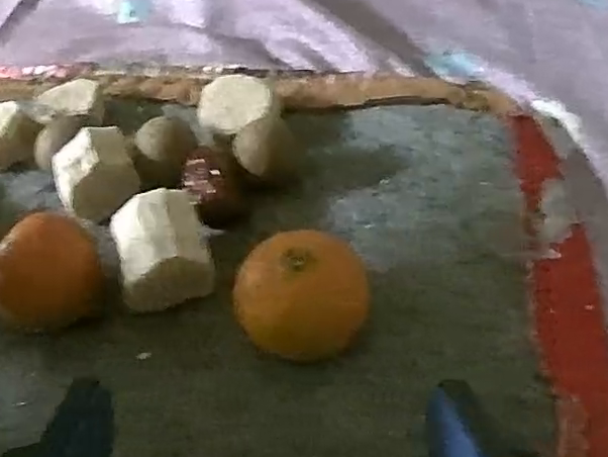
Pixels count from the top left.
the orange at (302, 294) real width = 0.034m
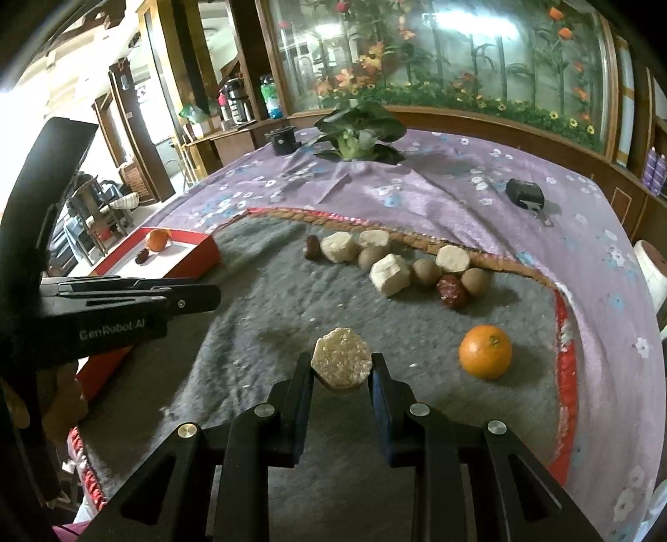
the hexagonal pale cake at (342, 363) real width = 0.025m
